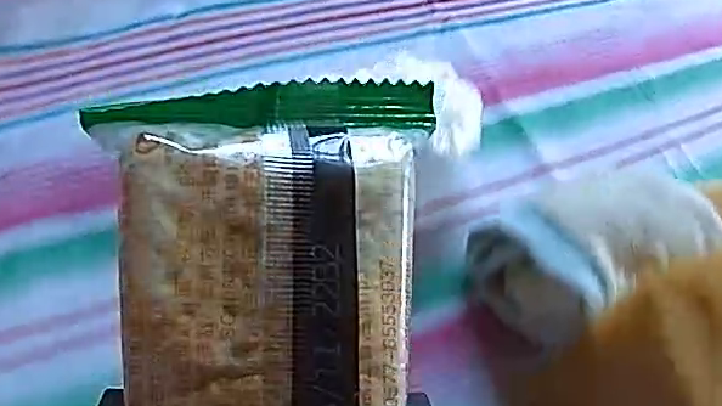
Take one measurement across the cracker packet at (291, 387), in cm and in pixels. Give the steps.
Real size ≈ 4.2 cm
Edges: (125, 390), (407, 385)
Size in pixels = √((407 - 125)² + (390 - 385)²) = 282 px
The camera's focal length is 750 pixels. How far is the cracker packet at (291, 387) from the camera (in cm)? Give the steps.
Distance = focal length · real size / size in pixels = 750 · 4.2 / 282 = 11.2 cm
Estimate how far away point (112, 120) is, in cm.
11.9
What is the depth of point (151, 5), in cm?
27.0
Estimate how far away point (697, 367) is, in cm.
14.5
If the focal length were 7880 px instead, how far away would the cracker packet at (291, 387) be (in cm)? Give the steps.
Distance = focal length · real size / size in pixels = 7880 · 4.2 / 282 = 117.4 cm
